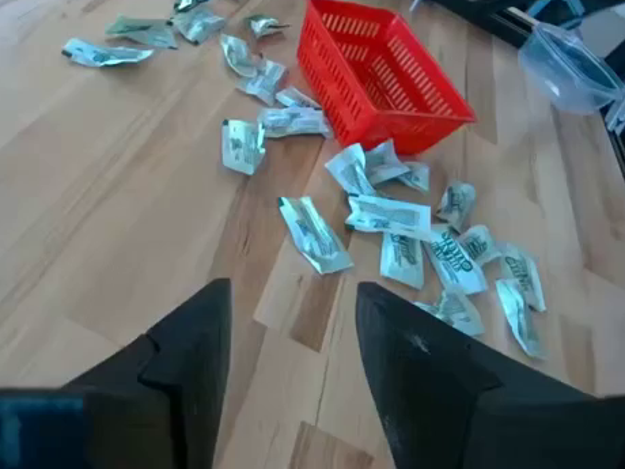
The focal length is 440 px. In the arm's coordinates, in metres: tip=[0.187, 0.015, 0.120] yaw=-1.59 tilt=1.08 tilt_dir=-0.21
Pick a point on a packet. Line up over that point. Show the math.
Packet: at (318, 244)
Where the gripper would land: (188, 439)
Offset right in the image ≈ 0.074 m
Offset up in the image ≈ 0.127 m
Image right, in the arm's axes = (cos(yaw), sin(yaw)) = (cos(-1.59), sin(-1.59)) = (-0.019, -1.000)
Image up, in the arm's axes = (-sin(yaw), cos(yaw)) = (1.000, -0.019)
Move = offset right · image right + offset up · image up = 0.074 · (-0.019, -1.000) + 0.127 · (1.000, -0.019) = (0.126, -0.076) m
Goal = tip + move = (0.187, 0.015) + (0.126, -0.076) = (0.313, -0.061) m
Distance to move = √(0.126² + (-0.076)²) = 0.147 m
Lined up before the move (within 0.02 m)? 0.147 ≥ 0.02, so no
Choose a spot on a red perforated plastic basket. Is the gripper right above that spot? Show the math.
Red perforated plastic basket: at (387, 95)
Where the gripper would land: (188, 439)
Offset right in the image ≈ 0.162 m
Offset up in the image ≈ 0.325 m
Image right, in the arm's axes = (cos(yaw), sin(yaw)) = (cos(-1.59), sin(-1.59)) = (-0.019, -1.000)
Image up, in the arm's axes = (-sin(yaw), cos(yaw)) = (1.000, -0.019)
Move = offset right · image right + offset up · image up = 0.162 · (-0.019, -1.000) + 0.325 · (1.000, -0.019) = (0.322, -0.168) m
Goal = tip + move = (0.187, 0.015) + (0.322, -0.168) = (0.509, -0.153) m
Distance to move = √(0.322² + (-0.168)²) = 0.363 m
Lined up (within 0.02 m)? 0.363 ≥ 0.02, so no
